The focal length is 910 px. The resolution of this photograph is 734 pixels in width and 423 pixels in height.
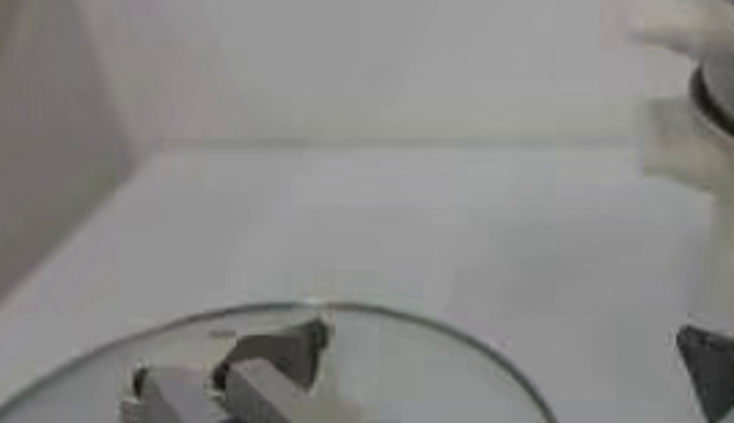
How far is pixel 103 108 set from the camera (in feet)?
2.643

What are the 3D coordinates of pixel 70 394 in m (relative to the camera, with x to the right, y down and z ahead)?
(-0.156, 0.095, 0.513)

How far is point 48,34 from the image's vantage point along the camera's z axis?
786mm

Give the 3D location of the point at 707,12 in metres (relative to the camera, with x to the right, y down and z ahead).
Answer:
(0.136, -0.079, 0.343)

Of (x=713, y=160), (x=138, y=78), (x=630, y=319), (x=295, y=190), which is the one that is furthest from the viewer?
(x=138, y=78)

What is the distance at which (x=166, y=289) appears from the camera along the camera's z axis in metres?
0.599

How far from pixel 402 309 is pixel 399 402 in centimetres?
8.8

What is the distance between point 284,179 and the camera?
72.2 centimetres

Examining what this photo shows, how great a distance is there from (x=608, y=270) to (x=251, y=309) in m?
0.220

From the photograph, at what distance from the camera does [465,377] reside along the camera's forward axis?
0.477 m

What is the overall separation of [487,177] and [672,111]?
0.283 meters

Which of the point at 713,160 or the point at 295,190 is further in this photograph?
the point at 295,190

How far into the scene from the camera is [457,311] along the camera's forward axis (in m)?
0.537

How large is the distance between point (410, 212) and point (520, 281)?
121 mm

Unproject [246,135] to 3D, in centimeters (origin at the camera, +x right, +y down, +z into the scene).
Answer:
(-10.2, -6.6, 79.2)

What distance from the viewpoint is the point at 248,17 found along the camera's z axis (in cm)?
75.2

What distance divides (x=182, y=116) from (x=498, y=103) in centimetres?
27.2

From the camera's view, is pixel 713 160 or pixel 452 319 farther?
pixel 452 319

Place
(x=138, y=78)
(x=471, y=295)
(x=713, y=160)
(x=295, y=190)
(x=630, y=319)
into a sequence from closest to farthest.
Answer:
(x=713, y=160)
(x=630, y=319)
(x=471, y=295)
(x=295, y=190)
(x=138, y=78)

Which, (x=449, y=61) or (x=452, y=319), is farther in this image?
(x=449, y=61)

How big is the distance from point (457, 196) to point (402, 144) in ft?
0.379

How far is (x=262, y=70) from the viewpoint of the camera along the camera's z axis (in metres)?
0.767

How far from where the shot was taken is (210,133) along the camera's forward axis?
79.7cm
